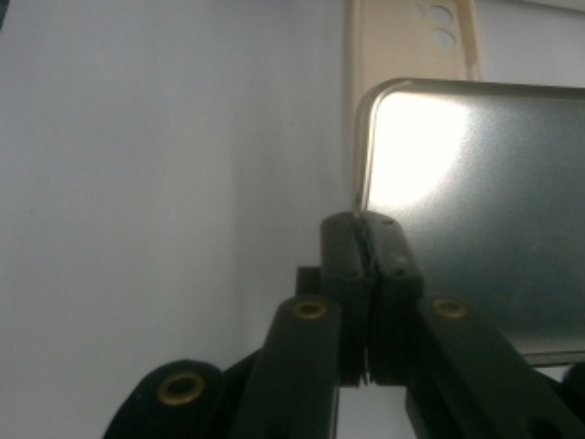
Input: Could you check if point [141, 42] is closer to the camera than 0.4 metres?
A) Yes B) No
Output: A
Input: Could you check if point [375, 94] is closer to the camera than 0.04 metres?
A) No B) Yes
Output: A
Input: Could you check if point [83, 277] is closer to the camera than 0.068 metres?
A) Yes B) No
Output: B
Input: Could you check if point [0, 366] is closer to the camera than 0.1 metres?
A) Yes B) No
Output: B
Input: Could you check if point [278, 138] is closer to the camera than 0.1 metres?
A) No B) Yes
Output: A
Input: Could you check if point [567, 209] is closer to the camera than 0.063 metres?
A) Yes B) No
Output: B
